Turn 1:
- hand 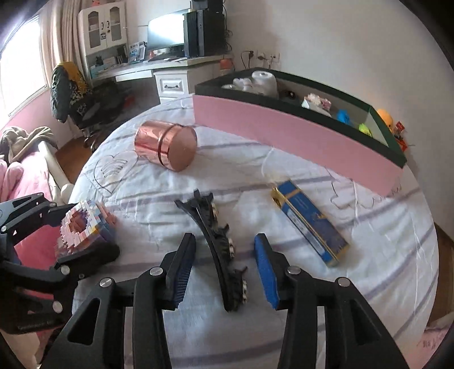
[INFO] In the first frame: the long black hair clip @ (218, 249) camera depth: 4.1 inches
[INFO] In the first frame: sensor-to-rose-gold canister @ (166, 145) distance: 5.4 inches
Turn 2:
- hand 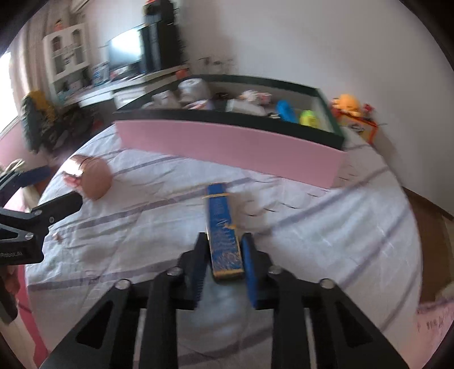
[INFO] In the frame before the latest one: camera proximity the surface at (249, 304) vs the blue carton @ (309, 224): the surface at (249, 304)
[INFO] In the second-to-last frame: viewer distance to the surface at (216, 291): 3.7 inches
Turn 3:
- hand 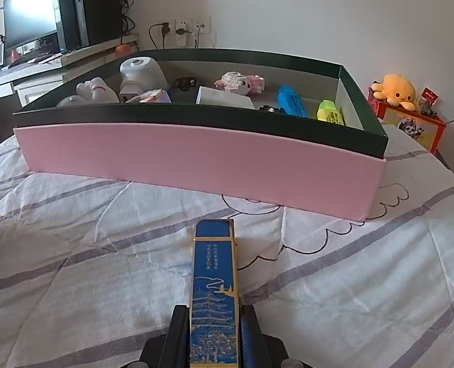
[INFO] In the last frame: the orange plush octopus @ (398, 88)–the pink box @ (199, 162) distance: 41.1 inches
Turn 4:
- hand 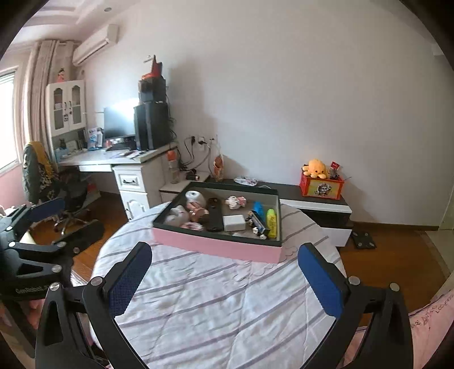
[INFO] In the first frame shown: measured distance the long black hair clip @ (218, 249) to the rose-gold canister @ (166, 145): 3.7 inches
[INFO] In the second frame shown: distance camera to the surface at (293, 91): 10.9 inches
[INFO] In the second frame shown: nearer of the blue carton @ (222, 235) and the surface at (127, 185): the blue carton @ (222, 235)
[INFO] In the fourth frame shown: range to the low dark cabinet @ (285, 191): 49.4 inches
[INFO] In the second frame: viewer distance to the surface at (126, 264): 4.1 inches
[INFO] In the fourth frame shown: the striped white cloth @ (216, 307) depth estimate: 9.2 inches
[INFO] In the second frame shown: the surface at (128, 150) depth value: 8.2 inches
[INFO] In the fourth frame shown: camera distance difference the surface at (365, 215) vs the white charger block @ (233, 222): 35.5 inches
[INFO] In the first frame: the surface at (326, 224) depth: 4.4 inches
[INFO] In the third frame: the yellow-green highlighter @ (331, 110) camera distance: 10.5 inches
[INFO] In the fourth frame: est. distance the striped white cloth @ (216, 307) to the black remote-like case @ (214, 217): 9.2 inches
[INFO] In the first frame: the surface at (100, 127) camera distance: 54.0 inches
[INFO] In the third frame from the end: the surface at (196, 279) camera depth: 3.0 inches
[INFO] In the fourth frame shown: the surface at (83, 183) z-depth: 58.5 inches
